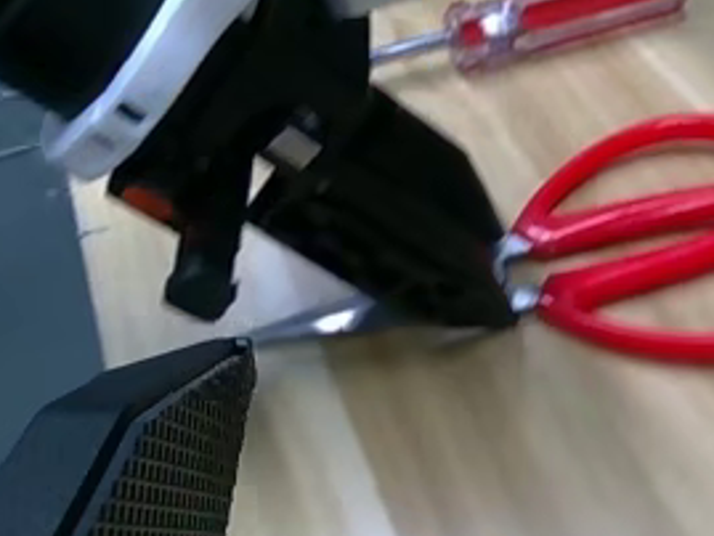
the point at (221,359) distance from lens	97 mm
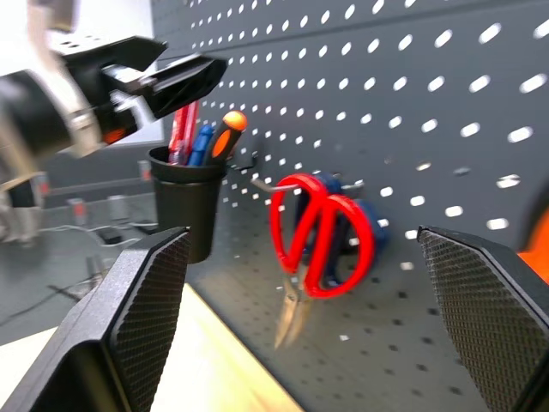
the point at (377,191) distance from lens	238 mm
